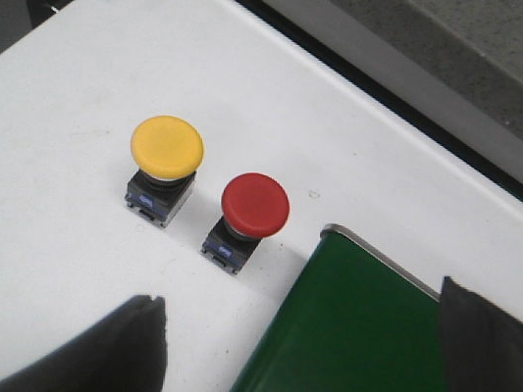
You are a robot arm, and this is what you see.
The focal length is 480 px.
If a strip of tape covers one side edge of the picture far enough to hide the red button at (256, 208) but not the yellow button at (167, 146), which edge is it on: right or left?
Right.
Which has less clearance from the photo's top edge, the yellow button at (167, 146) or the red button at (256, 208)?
The yellow button.
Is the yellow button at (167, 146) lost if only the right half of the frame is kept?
Yes.
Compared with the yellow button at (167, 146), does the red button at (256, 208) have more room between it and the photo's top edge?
Yes.
